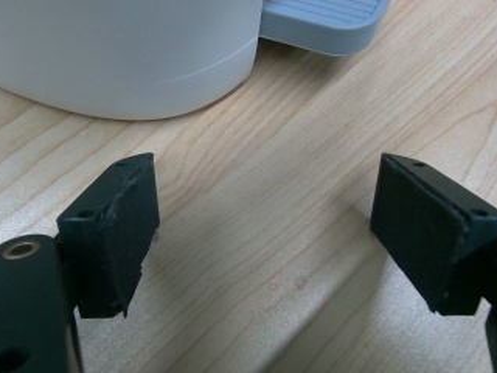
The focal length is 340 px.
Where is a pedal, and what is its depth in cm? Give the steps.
Position in the image: (322, 24)
Endpoints: (261, 27), (376, 27)
Size in pixels = 376 - 261 = 115 px
Physical size ≈ 3.6 cm
Distance = focal length × physical size / size in pixels = 340 × 3.6 / 115 = 10.6 cm
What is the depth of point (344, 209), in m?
0.109
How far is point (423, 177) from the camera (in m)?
0.080
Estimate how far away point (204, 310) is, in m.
0.095
